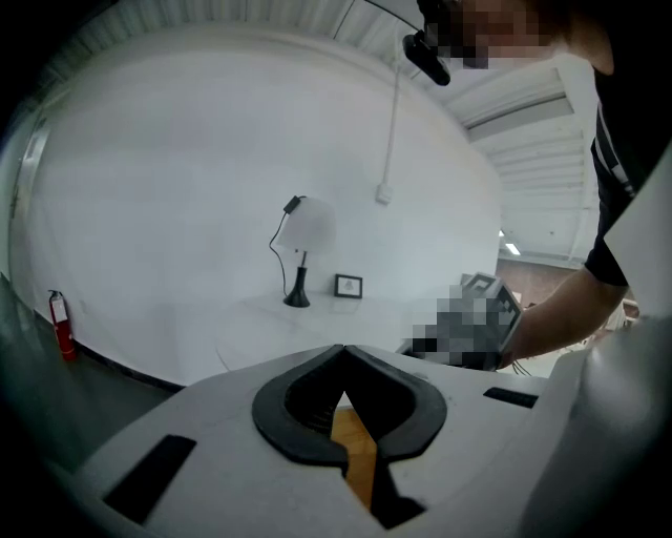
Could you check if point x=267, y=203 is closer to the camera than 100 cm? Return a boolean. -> true
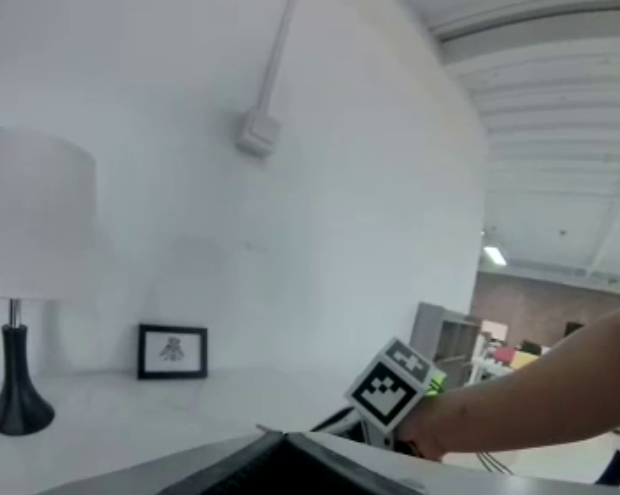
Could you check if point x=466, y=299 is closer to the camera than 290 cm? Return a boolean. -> true
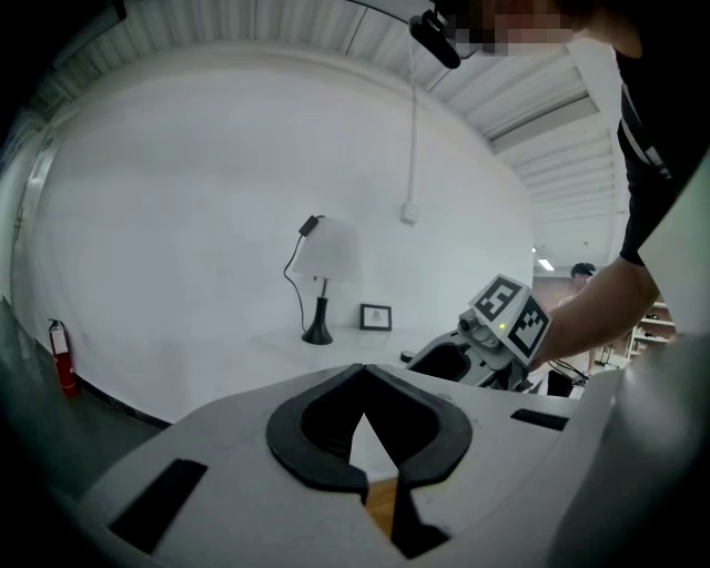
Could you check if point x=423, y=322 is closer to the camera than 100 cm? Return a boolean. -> true
